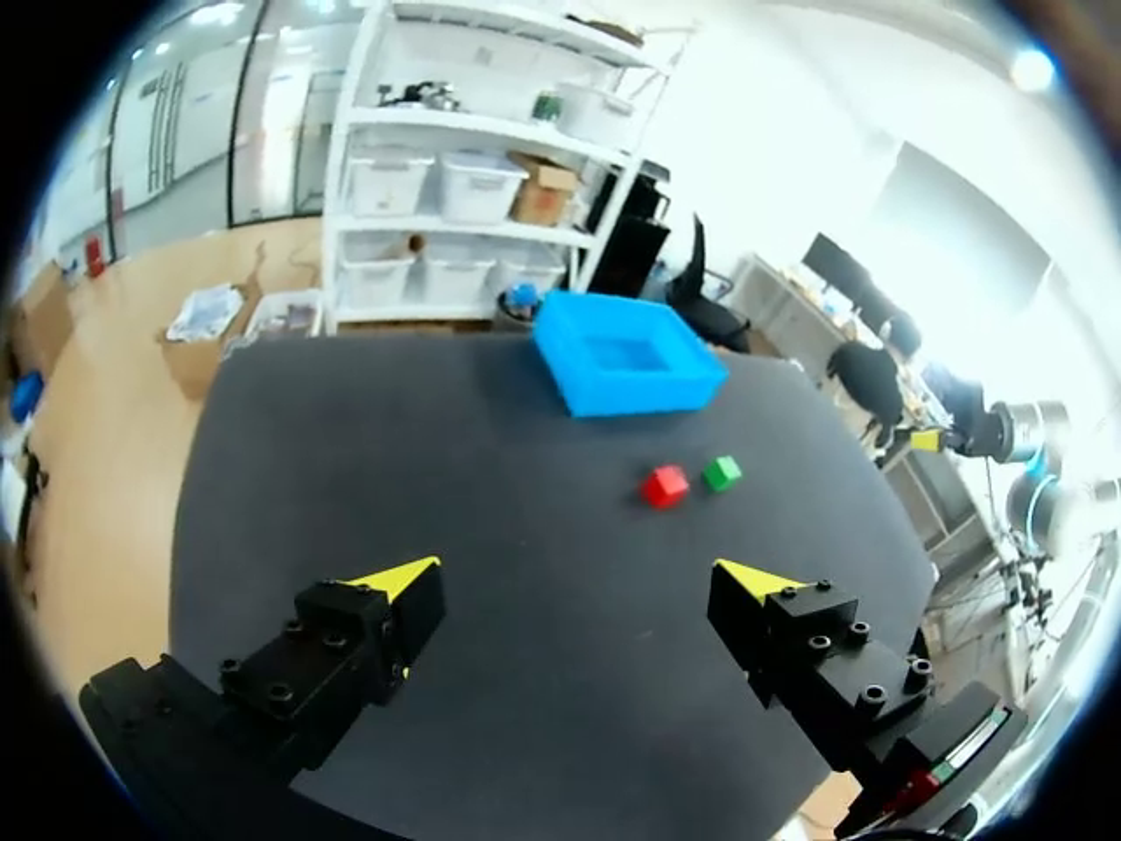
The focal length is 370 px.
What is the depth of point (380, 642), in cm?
6.3
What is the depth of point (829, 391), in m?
1.565
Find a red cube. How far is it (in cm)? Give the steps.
Location: (668, 486)
Edge pixels: (644, 497), (683, 477)
Size in pixels = √((683 - 644)² + (497 - 477)²) = 44 px
Actual size ≈ 4.5 cm
Distance from the camera = focal length × actual size / size in pixels = 370 × 4.5 / 44 = 37.8 cm
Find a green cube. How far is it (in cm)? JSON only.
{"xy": [722, 473], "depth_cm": 41.0}
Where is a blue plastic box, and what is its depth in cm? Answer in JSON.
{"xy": [620, 354], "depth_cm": 54.3}
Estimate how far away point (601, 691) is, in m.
0.230
